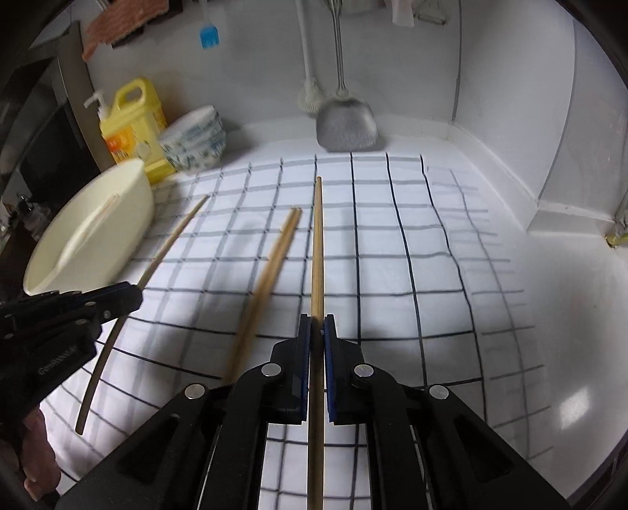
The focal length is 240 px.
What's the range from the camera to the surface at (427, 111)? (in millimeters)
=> ~356 millimeters
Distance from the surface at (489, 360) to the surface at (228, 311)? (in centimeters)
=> ~22.1 centimeters
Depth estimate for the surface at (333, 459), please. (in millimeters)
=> ~119 millimeters
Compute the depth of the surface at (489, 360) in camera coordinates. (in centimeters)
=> ~14.2 centimeters
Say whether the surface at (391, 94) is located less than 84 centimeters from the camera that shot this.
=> yes
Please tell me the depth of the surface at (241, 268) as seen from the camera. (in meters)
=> ~0.225 meters
